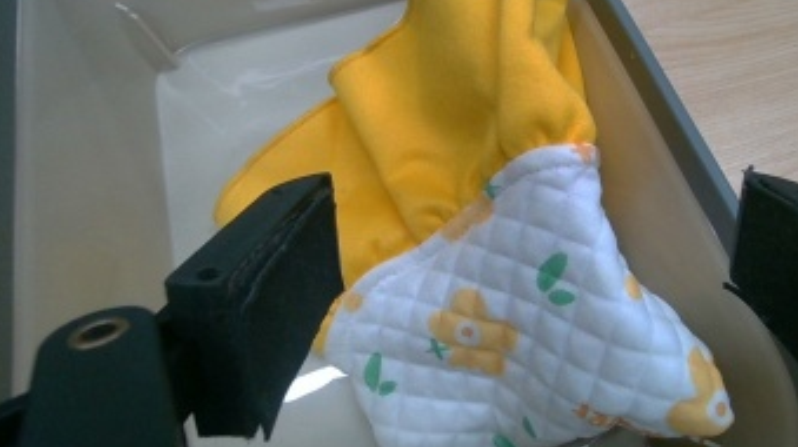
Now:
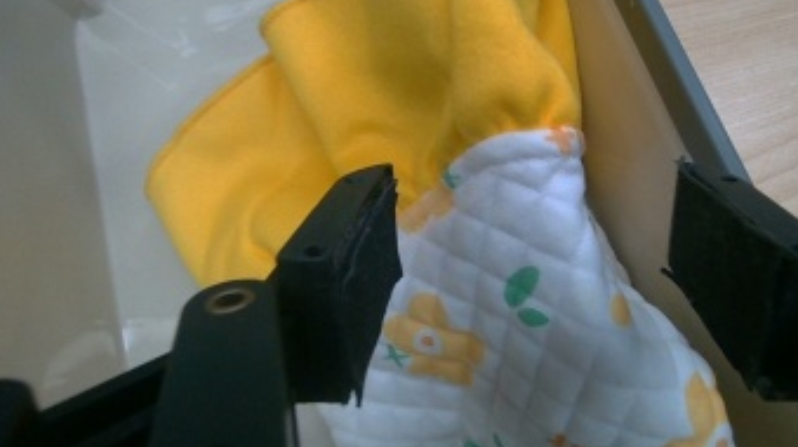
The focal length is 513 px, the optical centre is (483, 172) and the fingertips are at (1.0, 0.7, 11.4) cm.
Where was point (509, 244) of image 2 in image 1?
[542, 237]
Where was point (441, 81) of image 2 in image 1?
[486, 112]
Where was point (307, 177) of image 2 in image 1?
[360, 198]
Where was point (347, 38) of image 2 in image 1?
[401, 84]
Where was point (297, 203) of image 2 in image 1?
[348, 221]
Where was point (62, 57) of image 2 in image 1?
[145, 103]
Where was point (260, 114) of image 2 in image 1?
[321, 146]
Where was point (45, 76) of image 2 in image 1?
[135, 117]
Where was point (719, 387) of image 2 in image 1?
[716, 362]
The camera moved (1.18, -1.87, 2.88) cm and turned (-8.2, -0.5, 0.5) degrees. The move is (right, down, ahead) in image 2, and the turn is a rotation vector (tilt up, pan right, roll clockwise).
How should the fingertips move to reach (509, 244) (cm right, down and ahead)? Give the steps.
Match in image 1: (542, 237)
Lens distortion: small
With the camera's turn undone = (542, 237) rotated by (8.2, 0.5, -0.5) degrees = (546, 163)
Disparity in y = 163 − 244 = -81 px
Pixels from centre = 163 − 172 = -9 px
Depth = (focal length × move down − pixels from centre × move ahead) ÷ disparity = (513 × (-1.87) − (-9) × 2.88) ÷ (-81) = (-959.31 − (-25.92)) ÷ (-81) = -933.39 ÷ (-81) = 11.5 cm
Right of the camera = (x − centre x) × depth ÷ focal length = (509 − 483) × 11.5 ÷ 513 = 0.6 cm
Down from the camera = (y − centre y) × depth ÷ focal length = (244 − 172) × 11.5 ÷ 513 = 1.6 cm
Offset = (right, down, depth) − fingertips = (0.6, 1.6, 11.5) − (1.0, 0.7, 11.4) = (-0.4, 0.9, 0.1) cm
Between the fingers? yes
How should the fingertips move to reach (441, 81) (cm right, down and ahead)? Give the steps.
Match in image 1: (486, 112)
Lens distortion: small
With the camera's turn undone = (486, 112) rotated by (8.2, 0.5, -0.5) degrees = (490, 36)
Disparity in x = 490 − 441 = 49 px
Pixels from centre = 490 − 483 = 7 px
Depth = (focal length × move right − pixels from centre × move ahead) ÷ disparity = (513 × 1.18 − 7 × 2.88) ÷ 49 = (605.34 − 20.16) ÷ 49 = 585.18 ÷ 49 = 11.9 cm
Right of the camera = (x − centre x) × depth ÷ focal length = (441 − 483) × 11.9 ÷ 513 = -1.0 cm
Down from the camera = (y − centre y) × depth ÷ focal length = (81 − 172) × 11.9 ÷ 513 = -2.1 cm
Offset = (right, down, depth) − fingertips = (-1.0, -2.1, 11.9) − (1.0, 0.7, 11.4) = (-2.0, -2.8, 0.5) cm
Between the fingers? no
